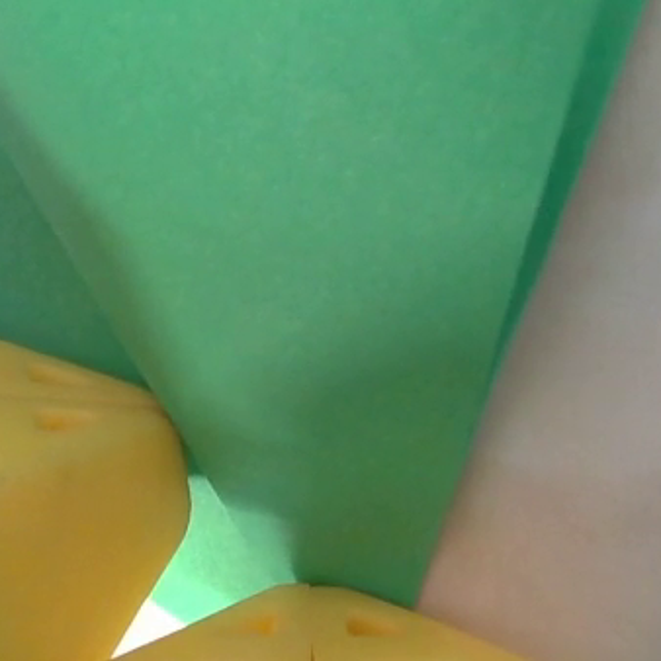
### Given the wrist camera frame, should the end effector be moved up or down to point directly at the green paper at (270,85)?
up

